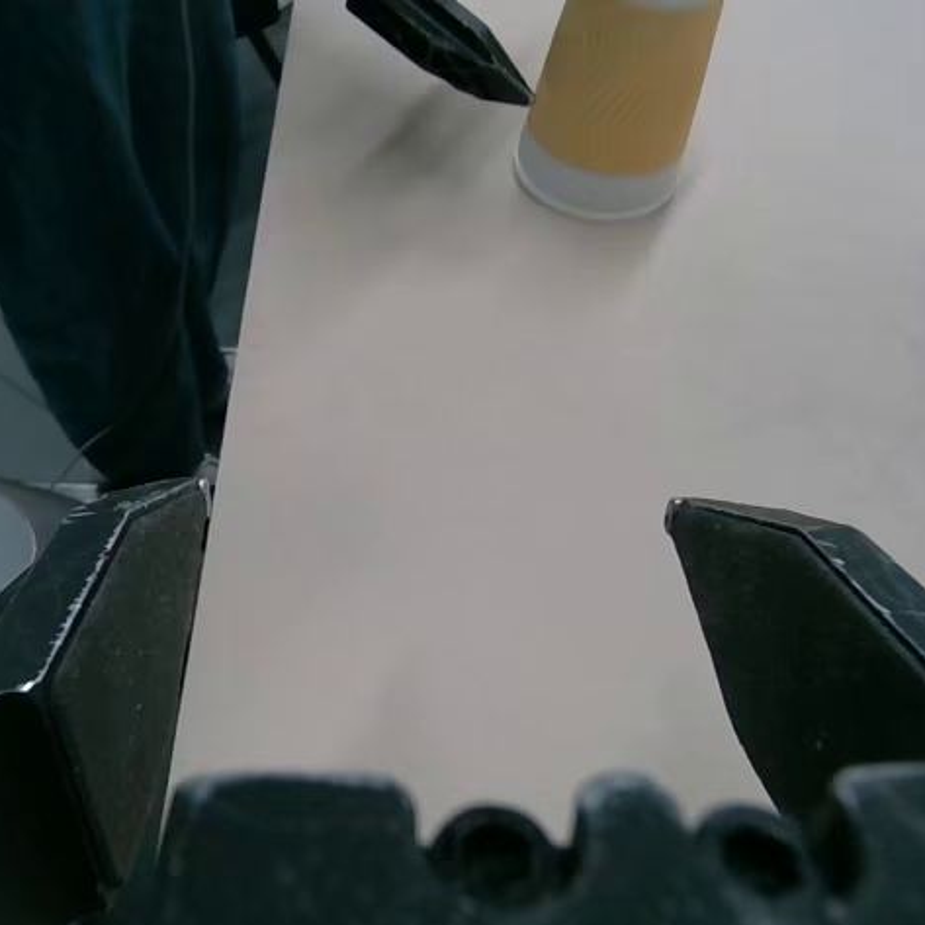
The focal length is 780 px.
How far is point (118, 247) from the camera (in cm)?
64.3
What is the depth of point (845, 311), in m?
0.300
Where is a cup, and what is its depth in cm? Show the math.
Position in the image: (601, 147)
Opposite edges: (540, 79), (691, 119)
Size in pixels = √((691 - 540)² + (119 - 79)²) = 156 px
Actual size ≈ 6.1 cm
Distance from the camera = focal length × actual size / size in pixels = 780 × 6.1 / 156 = 30.5 cm
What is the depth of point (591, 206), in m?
0.323
